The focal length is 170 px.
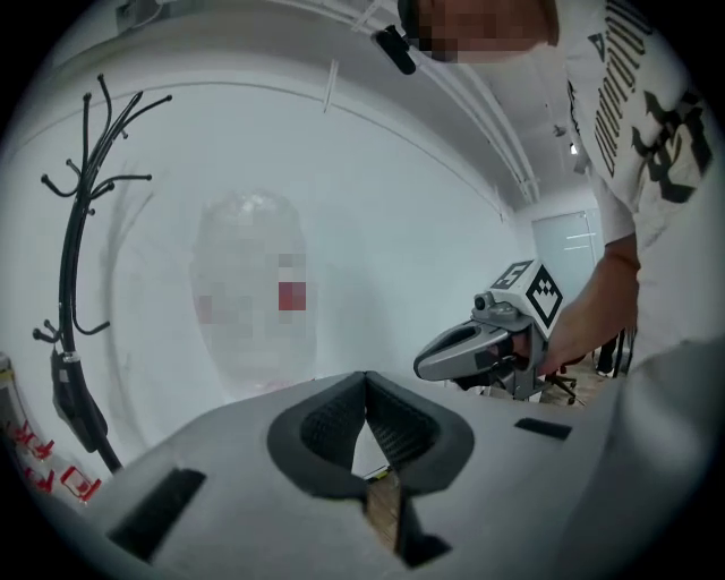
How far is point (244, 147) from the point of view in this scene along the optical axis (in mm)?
512

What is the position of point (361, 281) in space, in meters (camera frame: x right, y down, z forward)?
(-0.003, -0.037, 0.771)

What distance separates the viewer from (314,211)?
0.675 m

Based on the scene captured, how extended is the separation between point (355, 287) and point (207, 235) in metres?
0.568

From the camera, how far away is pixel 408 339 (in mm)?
892

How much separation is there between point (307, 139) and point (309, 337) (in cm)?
90.8

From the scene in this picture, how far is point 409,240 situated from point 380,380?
94.8cm

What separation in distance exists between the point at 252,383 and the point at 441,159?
1.924m

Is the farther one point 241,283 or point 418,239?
point 418,239

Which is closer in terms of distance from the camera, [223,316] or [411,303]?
[223,316]

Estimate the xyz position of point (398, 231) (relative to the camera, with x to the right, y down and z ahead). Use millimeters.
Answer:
(196, -320, 902)

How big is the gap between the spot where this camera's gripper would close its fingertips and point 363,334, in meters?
0.664

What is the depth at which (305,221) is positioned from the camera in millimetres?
653

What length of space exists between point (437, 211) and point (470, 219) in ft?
1.793

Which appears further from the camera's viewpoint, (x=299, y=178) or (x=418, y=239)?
(x=418, y=239)

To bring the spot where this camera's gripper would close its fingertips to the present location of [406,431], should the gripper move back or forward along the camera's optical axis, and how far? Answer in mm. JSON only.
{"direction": "back", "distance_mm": 42}

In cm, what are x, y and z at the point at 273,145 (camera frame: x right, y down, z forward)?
(-39.9, -64.8, 57.9)

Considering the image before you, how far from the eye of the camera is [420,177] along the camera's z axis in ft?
3.465

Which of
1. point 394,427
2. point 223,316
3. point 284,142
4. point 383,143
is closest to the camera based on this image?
point 394,427

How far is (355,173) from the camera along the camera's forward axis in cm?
78.7

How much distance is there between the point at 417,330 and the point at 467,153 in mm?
2265

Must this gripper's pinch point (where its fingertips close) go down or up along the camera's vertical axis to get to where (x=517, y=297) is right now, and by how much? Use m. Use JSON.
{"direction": "up", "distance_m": 0.045}

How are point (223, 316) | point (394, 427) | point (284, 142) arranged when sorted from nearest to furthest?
point (394, 427) → point (223, 316) → point (284, 142)

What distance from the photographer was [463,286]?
1.210 m

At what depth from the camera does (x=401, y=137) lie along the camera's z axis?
3.267 ft

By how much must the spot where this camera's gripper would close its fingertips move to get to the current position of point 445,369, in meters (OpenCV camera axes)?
(0.076, 0.028, 0.044)

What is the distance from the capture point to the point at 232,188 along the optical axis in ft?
1.651
